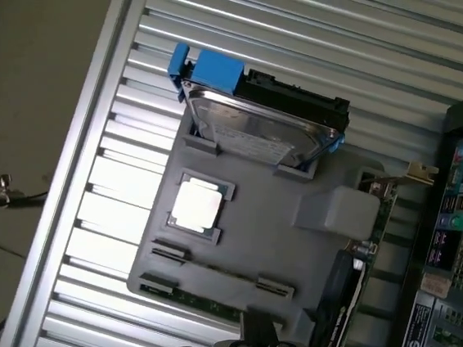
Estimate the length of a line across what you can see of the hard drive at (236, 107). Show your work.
Physical size ≈ 11.0 cm
Endpoints: (176, 85), (337, 145)
Size in the image = sqrt((337 - 176)^2 + (145 - 85)^2) = 172 px
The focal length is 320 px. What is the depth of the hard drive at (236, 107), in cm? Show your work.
Depth = focal length * physical size / size in the image = 320 * 11.0 / 172 = 20.5 cm
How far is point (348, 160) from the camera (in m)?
0.336
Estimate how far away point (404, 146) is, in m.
0.344
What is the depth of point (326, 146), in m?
0.216
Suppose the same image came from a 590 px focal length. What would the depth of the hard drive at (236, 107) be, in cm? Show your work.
Depth = focal length * physical size / size in the image = 590 * 11.0 / 172 = 37.7 cm
